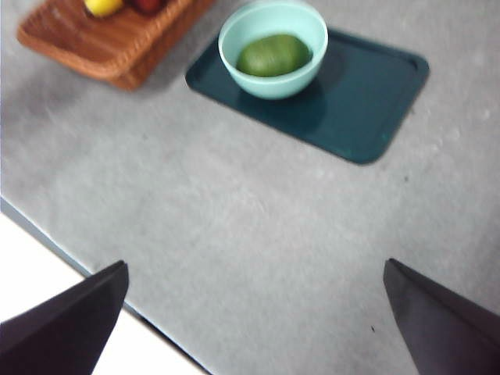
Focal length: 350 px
To reach the light teal bowl located at (261, 19), which way would the dark tray located at (351, 109) need to slide across the image, right or left?
Answer: left
where is the dark tray located at (351, 109) relative to the dark olive-green avocado located at (275, 55) in camera left/right, up/down, forward/back terms? (Unit: cm)
Answer: right 8.9 cm, down 5.6 cm and forward 1.8 cm
In the image, does the light teal bowl located at (261, 19) appear up or down from the dark tray located at (351, 109)?
Answer: up
